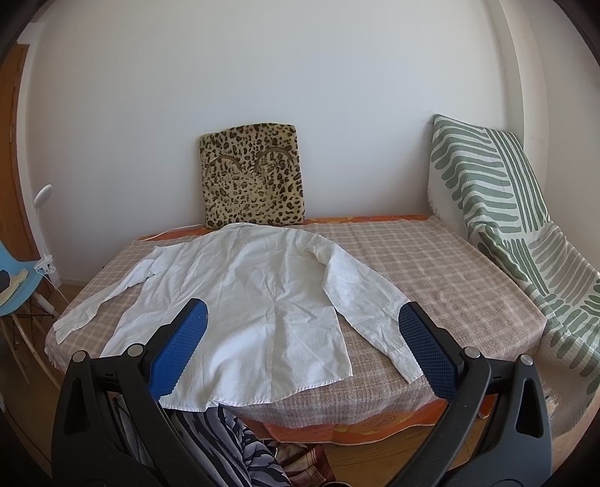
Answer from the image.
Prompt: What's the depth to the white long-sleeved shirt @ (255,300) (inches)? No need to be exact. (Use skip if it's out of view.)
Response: about 18in

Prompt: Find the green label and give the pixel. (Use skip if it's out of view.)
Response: skip

